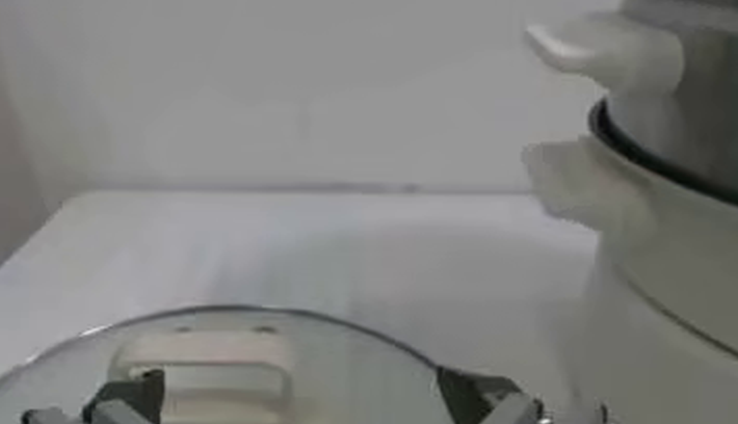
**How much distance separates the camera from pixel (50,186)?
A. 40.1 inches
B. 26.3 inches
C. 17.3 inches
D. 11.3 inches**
B.

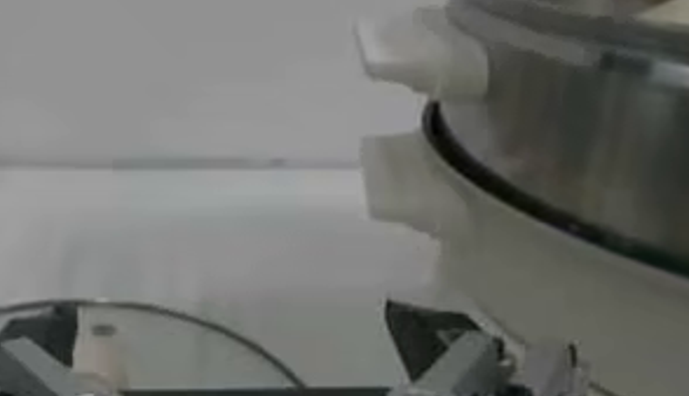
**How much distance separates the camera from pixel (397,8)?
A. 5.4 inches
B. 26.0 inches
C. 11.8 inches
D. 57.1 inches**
B.

